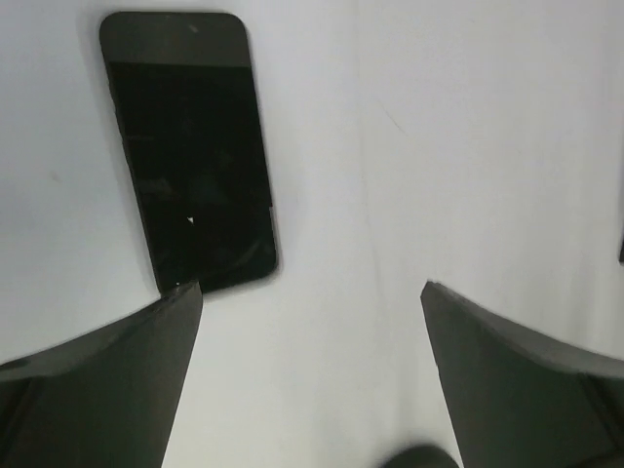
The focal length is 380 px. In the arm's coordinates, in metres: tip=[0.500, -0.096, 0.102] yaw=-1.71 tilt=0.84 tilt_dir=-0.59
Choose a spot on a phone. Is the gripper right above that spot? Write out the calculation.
Phone: at (178, 67)
Going straight down, the gripper lands at: (250, 249)
Error right in the picture ≈ -0.035 m
Error up in the picture ≈ 0.096 m
Picture right, in the arm's axes = (cos(yaw), sin(yaw)) = (cos(-1.71), sin(-1.71)) = (-0.139, -0.990)
Picture up, in the arm's axes = (-sin(yaw), cos(yaw)) = (0.990, -0.139)
Move = error right · picture right + error up · picture up = -0.035 · (-0.139, -0.990) + 0.096 · (0.990, -0.139) = (0.100, 0.021) m
Target = tip + move = (0.500, -0.096) + (0.100, 0.021) = (0.600, -0.075) m
Length of the move = √(0.100² + 0.021²) = 0.102 m
Lined up (within 0.02 m)? 0.102 ≥ 0.02, so no
